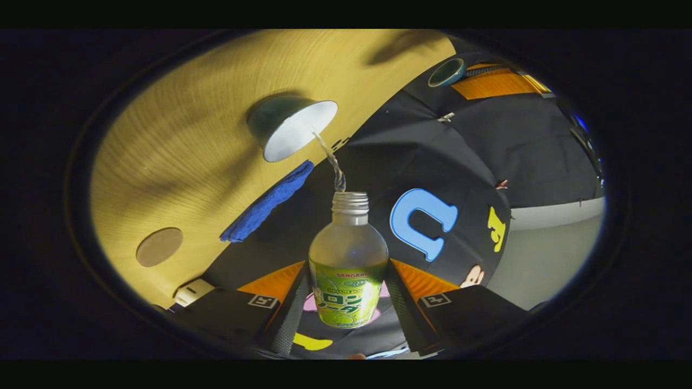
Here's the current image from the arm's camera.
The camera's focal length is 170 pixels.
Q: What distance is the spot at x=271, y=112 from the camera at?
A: It's about 11.1 centimetres away.
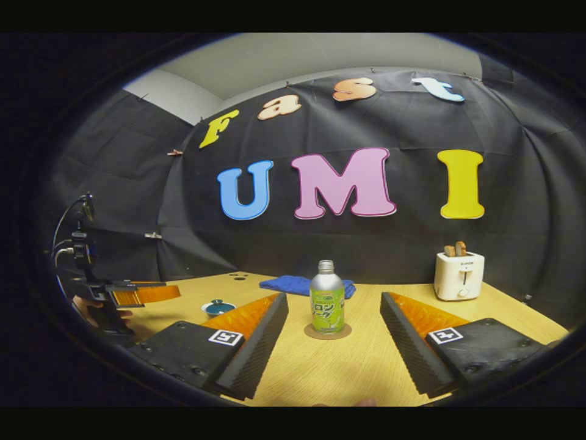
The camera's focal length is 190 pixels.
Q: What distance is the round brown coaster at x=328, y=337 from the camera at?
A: It's about 28.0 centimetres away.
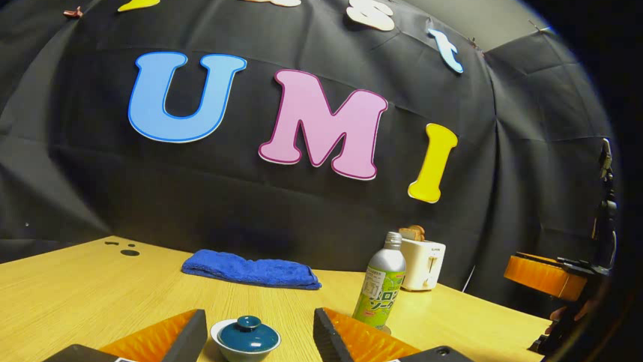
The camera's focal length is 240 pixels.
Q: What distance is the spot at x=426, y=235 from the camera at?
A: It's about 86.9 centimetres away.
